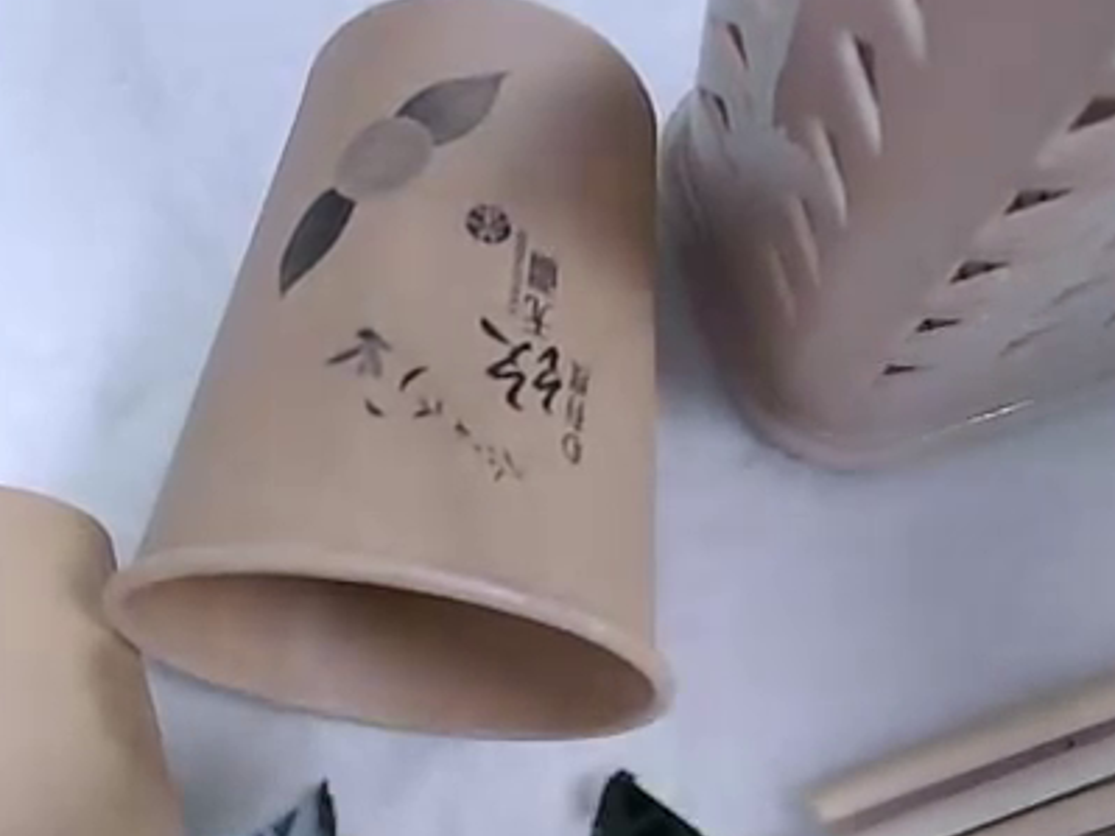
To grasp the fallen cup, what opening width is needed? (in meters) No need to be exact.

0.06 m.

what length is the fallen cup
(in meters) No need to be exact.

0.10 m.

